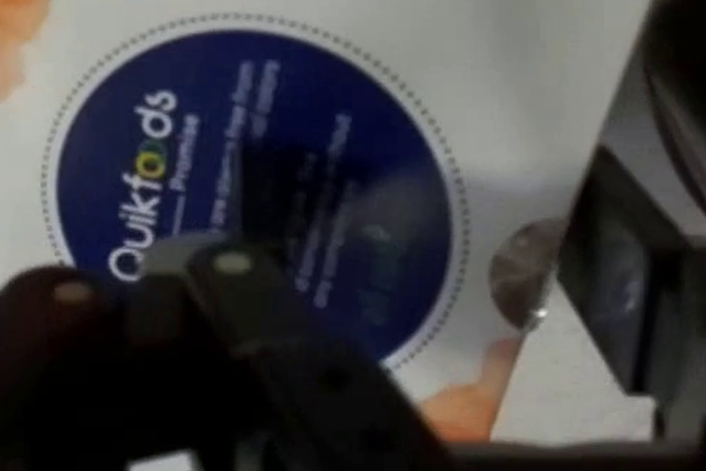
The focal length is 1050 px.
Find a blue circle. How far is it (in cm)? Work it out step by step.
Location: (237, 138)
Edge pixels: (70, 120), (450, 231)
Size in pixels = sqrt((450 - 70)^2 + (231 - 120)^2) = 396 px
Real size ≈ 5.9 cm
Distance from the camera = focal length * real size / size in pixels = 1050 * 5.9 / 396 = 15.6 cm
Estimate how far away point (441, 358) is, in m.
0.161
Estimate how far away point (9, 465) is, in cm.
9.5
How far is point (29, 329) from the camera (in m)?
0.110
